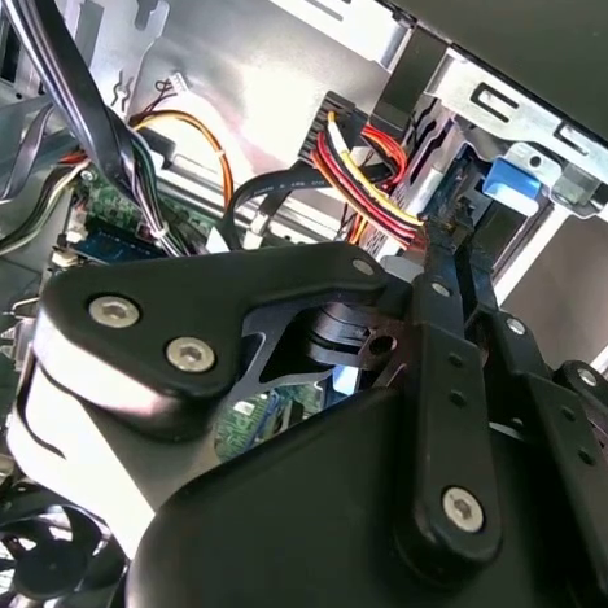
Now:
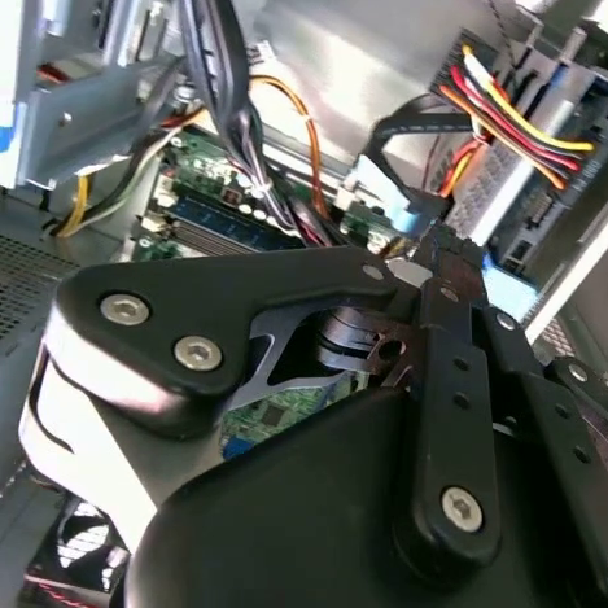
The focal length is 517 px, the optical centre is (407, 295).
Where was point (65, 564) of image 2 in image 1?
out of view
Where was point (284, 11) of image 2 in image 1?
[197, 42]
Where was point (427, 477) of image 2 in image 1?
on the gripper
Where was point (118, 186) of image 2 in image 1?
[29, 217]
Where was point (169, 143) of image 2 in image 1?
[78, 176]
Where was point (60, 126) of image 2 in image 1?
out of view
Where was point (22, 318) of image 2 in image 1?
out of view
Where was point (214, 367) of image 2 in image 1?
on the gripper
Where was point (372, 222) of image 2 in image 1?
hidden
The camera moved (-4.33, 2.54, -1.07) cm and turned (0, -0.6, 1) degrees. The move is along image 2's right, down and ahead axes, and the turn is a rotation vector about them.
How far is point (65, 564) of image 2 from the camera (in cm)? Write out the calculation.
Same point in image 1: out of view, so can't triangulate
Depth ~ 29.6 cm
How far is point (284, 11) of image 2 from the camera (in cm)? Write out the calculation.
Same point in image 1: (197, 42)
Lens distortion: small
Corrected for the turn = (197, 42) rotated by (0, 0.6, -1) degrees = (199, 47)
Parallax in x = 199 - 284 = -85 px
Pixels from centre = 199 - 407 = -208 px
Depth = (focal length * move right - pixels from centre * move ahead) / parallax = (517 * (-4.33) - (-208) * (-1.07)) / (-85) = (-2238.61 - 222.56) / (-85) = -2461.17 / (-85) = 29.0 cm
